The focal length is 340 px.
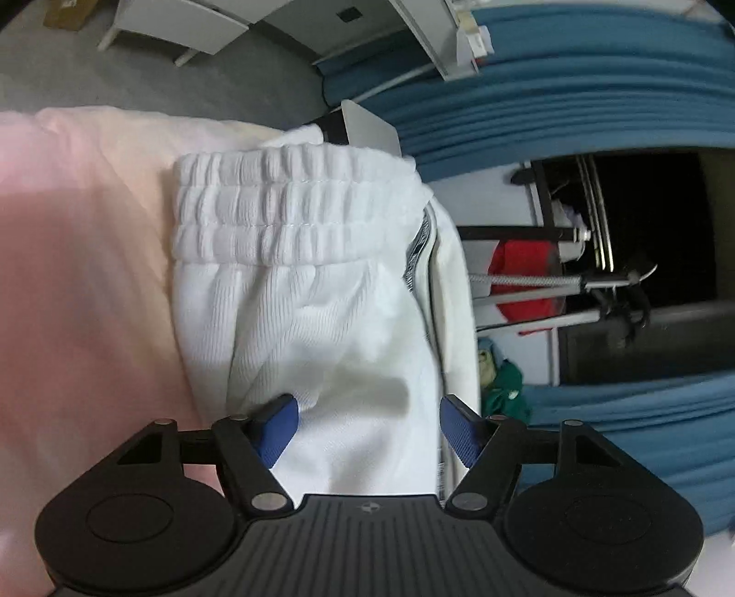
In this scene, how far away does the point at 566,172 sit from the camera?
1.63 metres

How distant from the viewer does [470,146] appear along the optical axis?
1.38m

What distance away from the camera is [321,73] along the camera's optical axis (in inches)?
60.84

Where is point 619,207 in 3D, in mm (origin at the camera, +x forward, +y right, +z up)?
(1362, 1273, 567)

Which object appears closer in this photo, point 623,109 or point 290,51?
point 623,109

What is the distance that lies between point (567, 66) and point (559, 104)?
0.23 meters

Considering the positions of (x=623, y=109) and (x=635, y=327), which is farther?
(x=623, y=109)

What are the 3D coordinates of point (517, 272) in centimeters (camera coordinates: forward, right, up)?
(113.6, 51.7, 16.2)

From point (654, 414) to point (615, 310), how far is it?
901 millimetres

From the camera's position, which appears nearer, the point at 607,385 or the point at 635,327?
the point at 635,327

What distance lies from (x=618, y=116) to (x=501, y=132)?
59.0 centimetres

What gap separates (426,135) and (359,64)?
1.805 ft

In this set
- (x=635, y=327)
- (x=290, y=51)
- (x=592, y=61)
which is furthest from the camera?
(x=290, y=51)

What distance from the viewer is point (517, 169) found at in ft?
4.60

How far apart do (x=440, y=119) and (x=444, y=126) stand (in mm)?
43

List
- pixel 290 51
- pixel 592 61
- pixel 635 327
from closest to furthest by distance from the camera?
pixel 635 327 < pixel 592 61 < pixel 290 51

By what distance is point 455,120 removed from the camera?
53.23 inches

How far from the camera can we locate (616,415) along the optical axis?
51.19 inches

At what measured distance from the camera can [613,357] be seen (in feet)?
4.82

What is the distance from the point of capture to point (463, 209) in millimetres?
1543

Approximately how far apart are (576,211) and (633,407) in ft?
3.80

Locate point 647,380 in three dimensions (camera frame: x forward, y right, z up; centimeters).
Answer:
(127.8, 136.1, -31.1)

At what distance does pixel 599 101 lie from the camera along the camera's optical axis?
106.2 centimetres
